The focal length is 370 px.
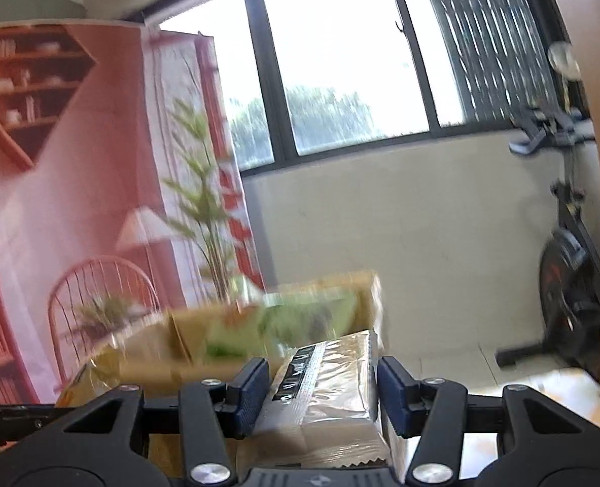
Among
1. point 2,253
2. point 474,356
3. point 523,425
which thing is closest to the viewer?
point 523,425

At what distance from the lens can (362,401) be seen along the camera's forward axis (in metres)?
0.106

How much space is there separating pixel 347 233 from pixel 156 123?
36.54 inches

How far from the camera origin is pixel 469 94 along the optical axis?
1.595m

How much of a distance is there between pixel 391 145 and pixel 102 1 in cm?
205.4

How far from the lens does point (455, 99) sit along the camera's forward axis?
5.295ft

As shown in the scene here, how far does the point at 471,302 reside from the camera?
5.134ft

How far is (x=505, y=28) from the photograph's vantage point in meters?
1.484

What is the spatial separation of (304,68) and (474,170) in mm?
966

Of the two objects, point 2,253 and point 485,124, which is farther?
point 485,124

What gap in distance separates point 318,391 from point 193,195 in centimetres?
136.6

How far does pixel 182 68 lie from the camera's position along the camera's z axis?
4.556 ft

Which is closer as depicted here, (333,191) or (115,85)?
(115,85)

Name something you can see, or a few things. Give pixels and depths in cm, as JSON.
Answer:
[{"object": "wafer pack", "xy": [328, 391], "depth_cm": 11.4}]

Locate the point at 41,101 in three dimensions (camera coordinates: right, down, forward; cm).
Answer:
(-84.3, -47.9, 96.0)

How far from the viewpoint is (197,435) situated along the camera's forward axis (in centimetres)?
6.7

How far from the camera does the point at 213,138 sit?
1.489 metres

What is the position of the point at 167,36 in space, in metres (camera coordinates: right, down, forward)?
(-0.553, -0.867, 1.335)
